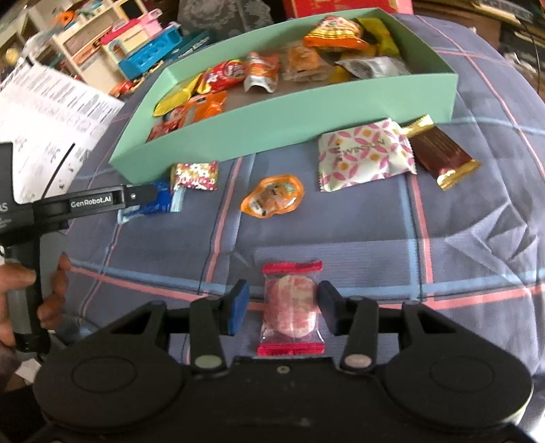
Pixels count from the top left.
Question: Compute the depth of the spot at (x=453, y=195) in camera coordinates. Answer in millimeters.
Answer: 162

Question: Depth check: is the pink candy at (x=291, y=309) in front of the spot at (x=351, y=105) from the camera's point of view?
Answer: yes

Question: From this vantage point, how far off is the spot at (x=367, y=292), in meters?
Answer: 0.154

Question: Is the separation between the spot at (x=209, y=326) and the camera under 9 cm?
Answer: yes

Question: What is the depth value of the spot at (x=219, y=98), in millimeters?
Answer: 305

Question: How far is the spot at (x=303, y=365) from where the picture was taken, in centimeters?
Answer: 5.4

